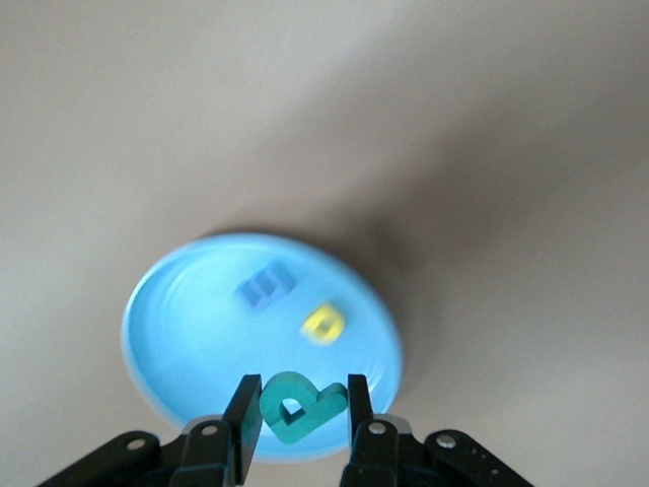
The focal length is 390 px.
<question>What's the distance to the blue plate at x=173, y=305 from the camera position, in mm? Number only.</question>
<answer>283</answer>
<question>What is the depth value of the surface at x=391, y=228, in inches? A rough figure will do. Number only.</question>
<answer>10</answer>
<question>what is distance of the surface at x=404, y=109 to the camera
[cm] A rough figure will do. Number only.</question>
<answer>22</answer>
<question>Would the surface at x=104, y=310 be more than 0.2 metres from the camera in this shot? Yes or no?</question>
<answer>yes</answer>
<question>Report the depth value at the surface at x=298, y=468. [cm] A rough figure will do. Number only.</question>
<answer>36</answer>
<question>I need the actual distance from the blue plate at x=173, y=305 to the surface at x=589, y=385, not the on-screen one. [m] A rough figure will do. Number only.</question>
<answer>0.31</answer>
